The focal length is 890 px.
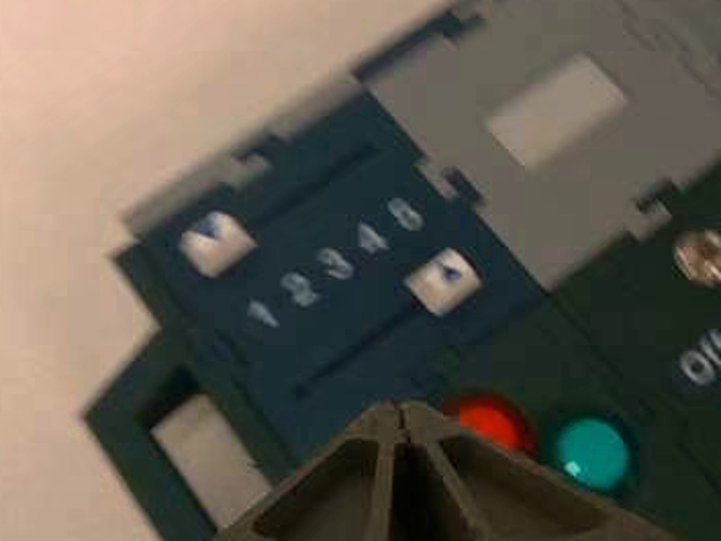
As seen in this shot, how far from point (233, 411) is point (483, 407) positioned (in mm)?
78

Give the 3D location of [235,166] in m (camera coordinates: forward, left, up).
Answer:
(0.311, 0.044, 0.037)

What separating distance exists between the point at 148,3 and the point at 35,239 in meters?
0.133

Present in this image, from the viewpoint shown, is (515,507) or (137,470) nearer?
(515,507)

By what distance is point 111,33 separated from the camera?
0.432 metres

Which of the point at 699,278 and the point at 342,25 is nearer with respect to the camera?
the point at 699,278

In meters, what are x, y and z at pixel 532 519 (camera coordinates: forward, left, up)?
(0.093, -0.018, -0.026)

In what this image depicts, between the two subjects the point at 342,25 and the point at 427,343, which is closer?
the point at 427,343

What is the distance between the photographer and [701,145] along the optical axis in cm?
31.4

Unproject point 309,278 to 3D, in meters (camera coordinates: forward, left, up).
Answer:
(0.296, 0.017, -0.003)

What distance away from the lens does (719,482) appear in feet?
0.898

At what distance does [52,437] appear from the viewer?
0.363 meters

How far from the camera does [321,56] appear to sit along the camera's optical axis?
42.7cm

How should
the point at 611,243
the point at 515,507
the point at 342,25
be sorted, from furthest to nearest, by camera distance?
the point at 342,25, the point at 611,243, the point at 515,507

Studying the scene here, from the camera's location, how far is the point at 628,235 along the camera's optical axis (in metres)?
0.302

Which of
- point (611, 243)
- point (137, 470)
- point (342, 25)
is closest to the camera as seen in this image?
point (137, 470)

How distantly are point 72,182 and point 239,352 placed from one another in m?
0.164

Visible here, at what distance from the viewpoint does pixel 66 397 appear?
0.369 meters

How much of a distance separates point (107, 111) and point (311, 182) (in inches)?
6.13

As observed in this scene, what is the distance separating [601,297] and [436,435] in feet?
0.621

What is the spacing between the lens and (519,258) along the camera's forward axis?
29.9 centimetres

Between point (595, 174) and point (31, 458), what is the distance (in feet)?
0.816

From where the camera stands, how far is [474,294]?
29.4 centimetres
